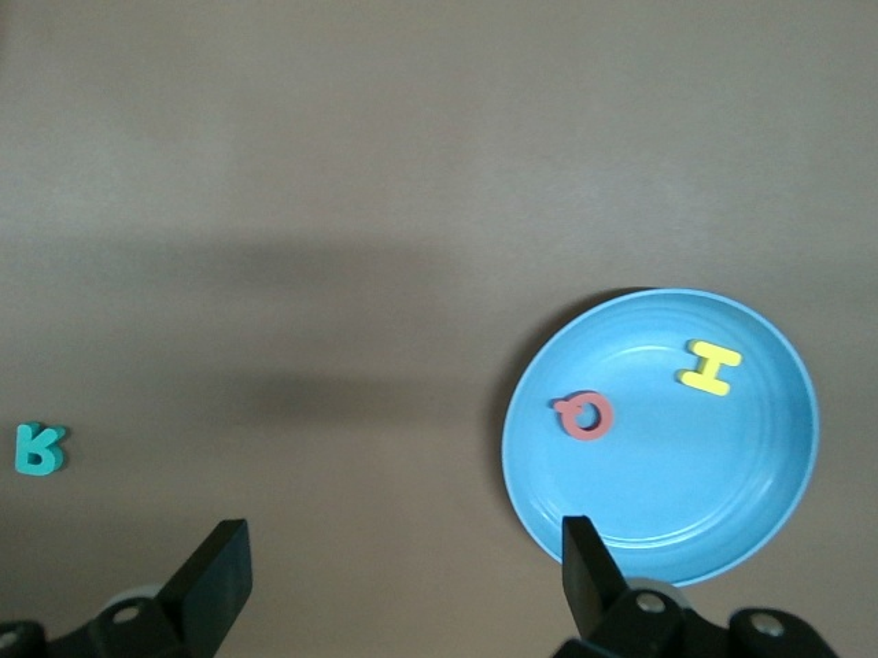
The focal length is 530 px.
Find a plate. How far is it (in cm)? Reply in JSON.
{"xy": [767, 495], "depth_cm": 34.2}
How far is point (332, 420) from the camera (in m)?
0.35
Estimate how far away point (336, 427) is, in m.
0.35
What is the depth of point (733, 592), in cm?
37.1
